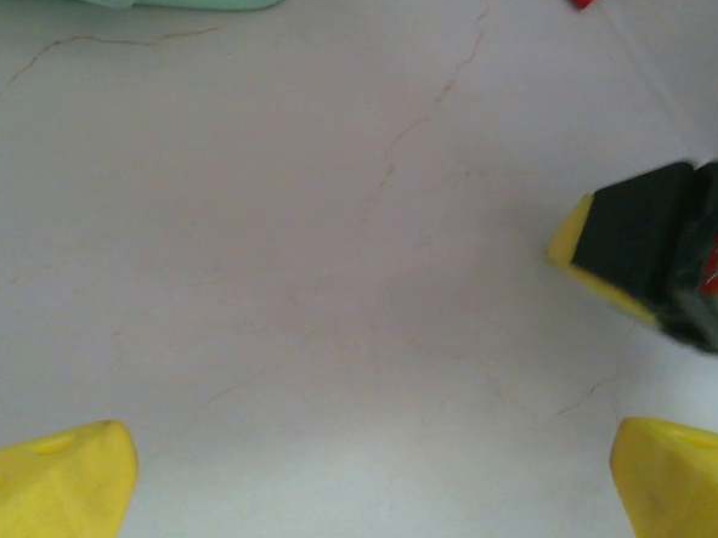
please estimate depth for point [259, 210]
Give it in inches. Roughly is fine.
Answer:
8
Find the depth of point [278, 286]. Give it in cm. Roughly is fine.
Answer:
21
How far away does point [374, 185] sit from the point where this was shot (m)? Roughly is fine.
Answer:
0.23
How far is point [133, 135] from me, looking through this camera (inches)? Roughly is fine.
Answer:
8
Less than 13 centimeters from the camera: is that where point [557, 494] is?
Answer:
nope
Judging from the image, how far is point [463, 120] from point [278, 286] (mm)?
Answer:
136
